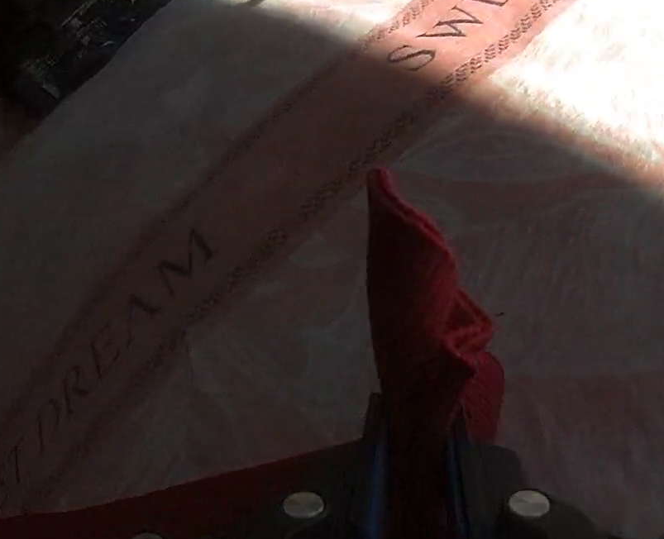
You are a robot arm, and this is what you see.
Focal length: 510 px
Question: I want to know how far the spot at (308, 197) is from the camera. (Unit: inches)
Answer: 11.0 inches

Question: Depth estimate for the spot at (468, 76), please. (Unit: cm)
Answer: 26.7 centimeters

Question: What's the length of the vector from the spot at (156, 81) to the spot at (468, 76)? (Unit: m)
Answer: 0.458 meters

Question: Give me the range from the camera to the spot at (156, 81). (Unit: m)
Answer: 0.587 meters

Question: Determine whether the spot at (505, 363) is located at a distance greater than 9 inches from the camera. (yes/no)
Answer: No

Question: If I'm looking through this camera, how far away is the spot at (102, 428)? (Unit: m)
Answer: 0.270 meters

